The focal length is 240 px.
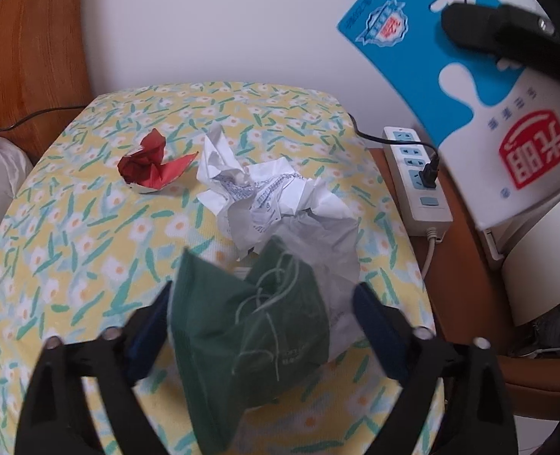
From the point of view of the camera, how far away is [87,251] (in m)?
0.120

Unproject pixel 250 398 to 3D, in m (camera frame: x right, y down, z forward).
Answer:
(-0.011, 0.069, 0.076)

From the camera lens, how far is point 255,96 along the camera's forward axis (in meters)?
0.276

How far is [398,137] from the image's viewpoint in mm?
305

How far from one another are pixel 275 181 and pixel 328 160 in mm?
92

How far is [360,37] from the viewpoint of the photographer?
6.7 centimetres

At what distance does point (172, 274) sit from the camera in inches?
5.03

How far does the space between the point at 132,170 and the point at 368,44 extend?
0.155m

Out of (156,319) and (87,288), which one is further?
(87,288)

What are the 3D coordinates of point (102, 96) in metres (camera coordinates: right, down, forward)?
(-0.269, -0.202, 0.240)

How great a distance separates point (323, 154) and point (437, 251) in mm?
178

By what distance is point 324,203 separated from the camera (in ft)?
0.443

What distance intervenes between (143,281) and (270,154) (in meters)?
0.150

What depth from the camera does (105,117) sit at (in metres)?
0.210

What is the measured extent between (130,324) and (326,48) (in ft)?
1.350

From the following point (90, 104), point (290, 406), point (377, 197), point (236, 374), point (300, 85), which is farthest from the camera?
point (300, 85)

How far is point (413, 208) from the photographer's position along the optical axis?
0.776 feet

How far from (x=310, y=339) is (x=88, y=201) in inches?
7.39

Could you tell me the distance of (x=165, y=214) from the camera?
15.1 cm

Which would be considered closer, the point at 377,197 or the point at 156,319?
the point at 156,319

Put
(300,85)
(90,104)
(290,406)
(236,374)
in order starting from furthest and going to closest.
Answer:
(300,85) → (90,104) → (290,406) → (236,374)

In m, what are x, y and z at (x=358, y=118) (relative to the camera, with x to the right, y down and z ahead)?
(0.153, -0.208, 0.398)

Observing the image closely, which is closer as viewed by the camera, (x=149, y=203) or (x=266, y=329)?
(x=266, y=329)
